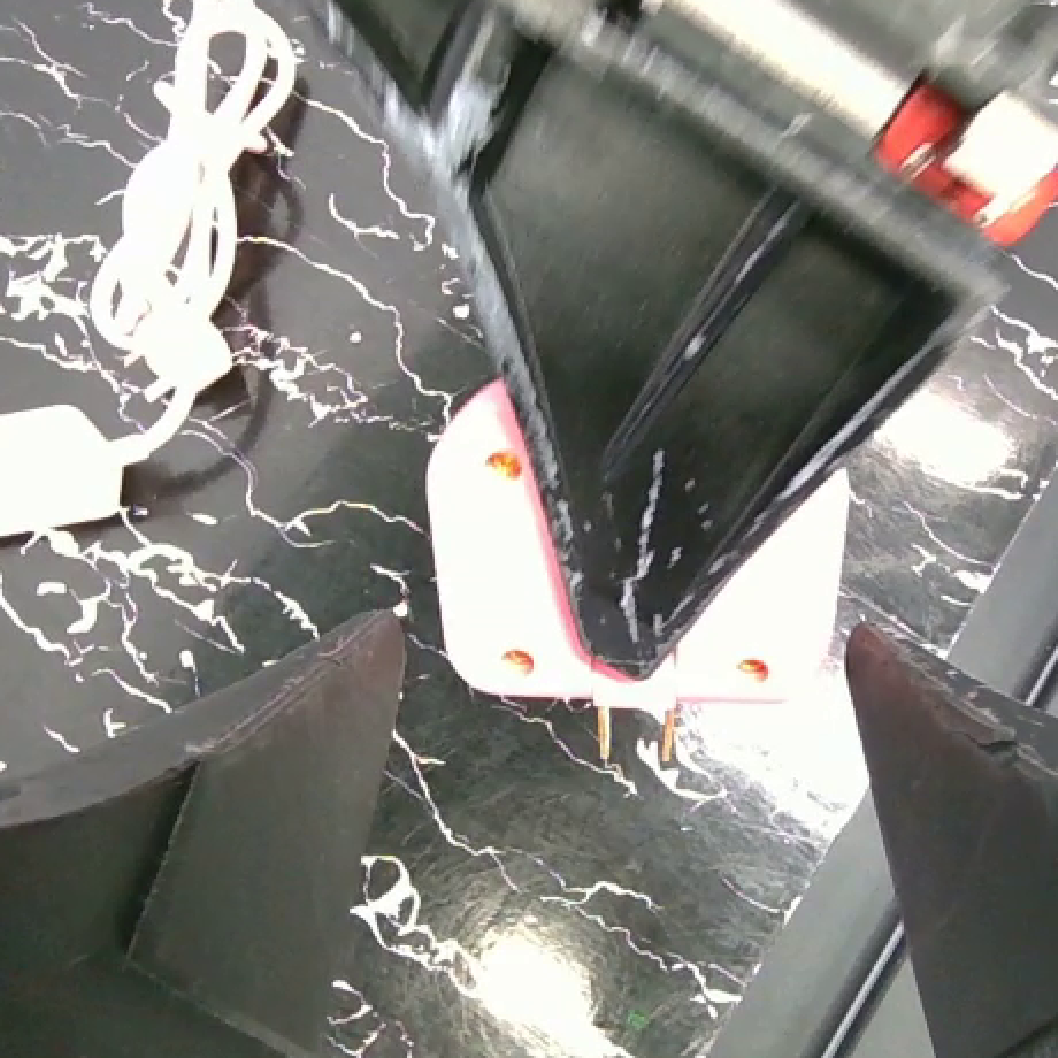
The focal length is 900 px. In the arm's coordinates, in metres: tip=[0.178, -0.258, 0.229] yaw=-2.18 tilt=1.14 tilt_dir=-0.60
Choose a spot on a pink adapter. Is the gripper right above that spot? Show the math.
Pink adapter: pixel (760, 642)
Going straight down, the gripper lands at: (626, 646)
Gap right in the image ≈ 0.022 m
Gap up in the image ≈ 0.000 m
Image right, in the arm's axes = (cos(yaw), sin(yaw)) = (cos(-2.18), sin(-2.18)) = (-0.572, -0.820)
Image up, in the arm's axes = (-sin(yaw), cos(yaw)) = (0.820, -0.572)
Move = gap right × image right + gap up × image up = 0.022 × (-0.572, -0.820) + 0.000 × (0.820, -0.572) = (-0.013, -0.018) m
Target = tip + move = (0.178, -0.258) + (-0.013, -0.018) = (0.165, -0.276) m
Distance to move = √((-0.013)² + (-0.018)²) = 0.022 m
Lined up (within 0.02 m)? 0.022 ≥ 0.02, so no
